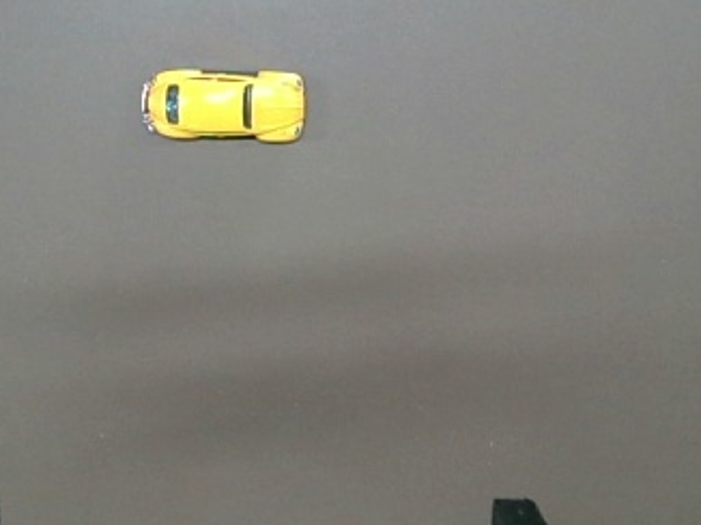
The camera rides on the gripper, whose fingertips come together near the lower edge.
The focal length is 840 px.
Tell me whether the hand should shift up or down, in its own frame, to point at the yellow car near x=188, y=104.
up
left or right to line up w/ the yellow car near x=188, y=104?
left
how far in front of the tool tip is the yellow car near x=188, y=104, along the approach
398 millimeters
